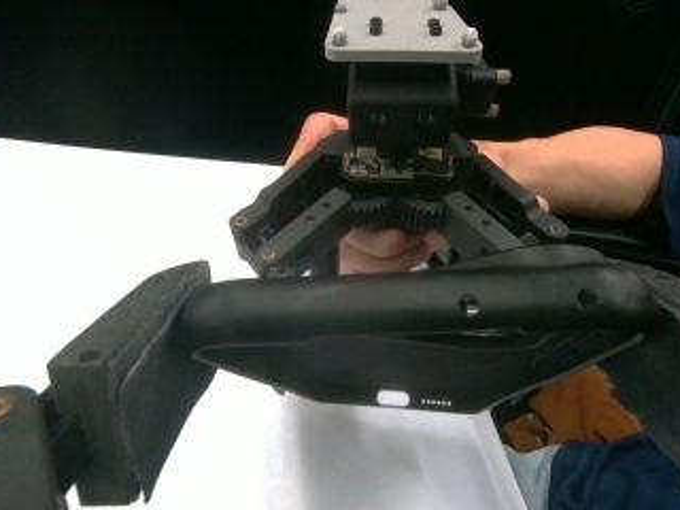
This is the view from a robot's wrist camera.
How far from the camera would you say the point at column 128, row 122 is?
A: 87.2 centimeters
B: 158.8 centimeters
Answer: A: 87.2 centimeters
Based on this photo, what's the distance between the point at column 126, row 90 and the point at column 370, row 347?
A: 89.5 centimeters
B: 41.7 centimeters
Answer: A: 89.5 centimeters
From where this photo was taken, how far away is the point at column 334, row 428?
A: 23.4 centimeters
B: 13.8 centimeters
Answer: A: 23.4 centimeters
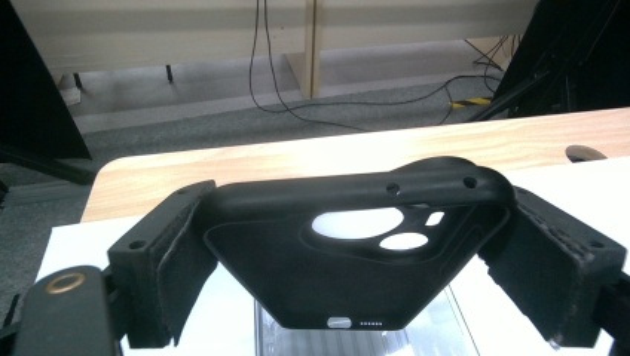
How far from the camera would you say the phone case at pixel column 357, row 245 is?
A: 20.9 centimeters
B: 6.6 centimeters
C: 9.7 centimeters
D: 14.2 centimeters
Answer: C: 9.7 centimeters
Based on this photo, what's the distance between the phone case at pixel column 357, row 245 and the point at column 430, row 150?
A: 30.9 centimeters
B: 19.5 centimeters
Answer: A: 30.9 centimeters
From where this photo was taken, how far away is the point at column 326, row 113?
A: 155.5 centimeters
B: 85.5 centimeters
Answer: A: 155.5 centimeters
